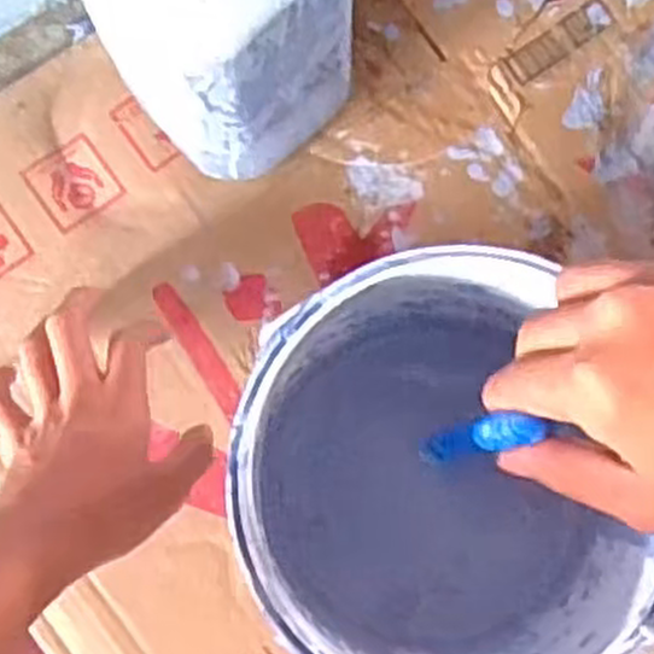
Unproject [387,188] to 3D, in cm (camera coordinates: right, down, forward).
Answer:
(3.6, -7.8, 56.7)

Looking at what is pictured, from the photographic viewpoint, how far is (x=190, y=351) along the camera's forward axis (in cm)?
55.4

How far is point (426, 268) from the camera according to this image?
389mm

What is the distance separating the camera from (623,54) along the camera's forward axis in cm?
58.2

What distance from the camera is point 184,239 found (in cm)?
56.8

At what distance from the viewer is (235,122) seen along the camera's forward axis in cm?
48.2

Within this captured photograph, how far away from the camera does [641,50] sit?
1.910 ft

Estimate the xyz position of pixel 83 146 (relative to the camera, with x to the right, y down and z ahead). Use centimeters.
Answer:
(-13.7, -10.0, 57.6)

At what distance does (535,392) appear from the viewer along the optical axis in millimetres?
297

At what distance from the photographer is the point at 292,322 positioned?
1.225 ft

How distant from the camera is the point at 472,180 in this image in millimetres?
567

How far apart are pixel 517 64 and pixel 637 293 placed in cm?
33.8

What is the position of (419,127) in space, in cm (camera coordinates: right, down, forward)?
(5.5, -11.4, 57.3)
